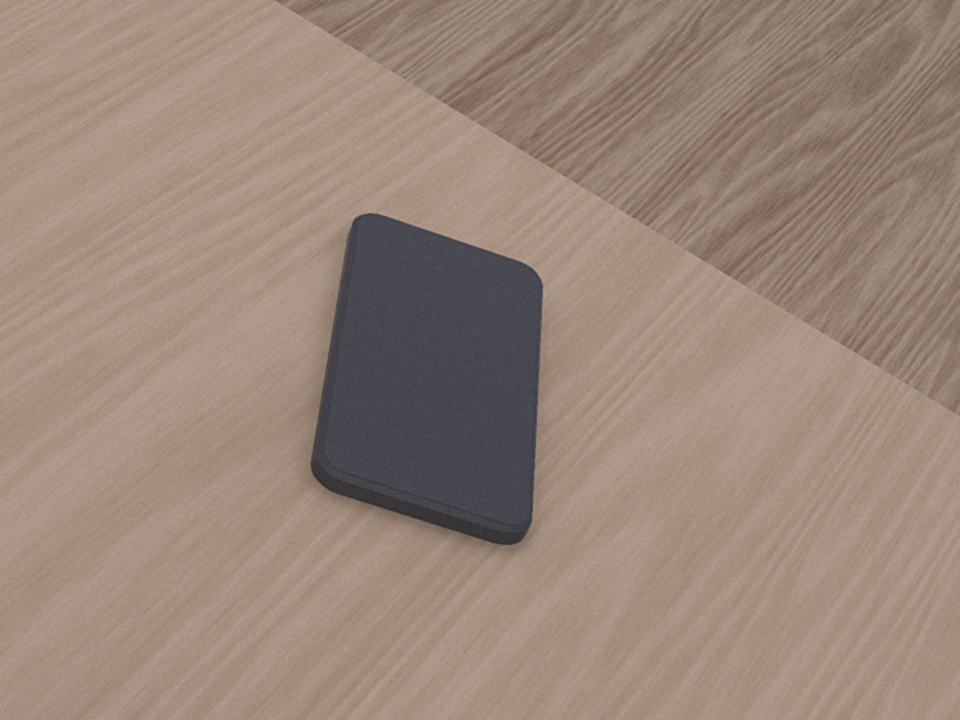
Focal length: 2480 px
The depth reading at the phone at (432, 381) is 30.6 inches.
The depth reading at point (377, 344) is 30.8 inches.
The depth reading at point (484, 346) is 31.6 inches.
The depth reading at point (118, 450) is 28.0 inches.
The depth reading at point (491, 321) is 32.1 inches.
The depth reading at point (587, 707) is 27.6 inches.
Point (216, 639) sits 26.3 inches from the camera.
